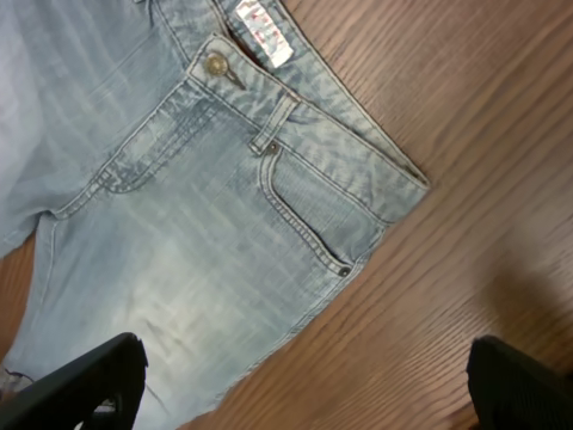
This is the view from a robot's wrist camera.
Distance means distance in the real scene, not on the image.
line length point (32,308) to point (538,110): 533mm
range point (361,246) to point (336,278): 35mm
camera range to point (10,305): 469mm
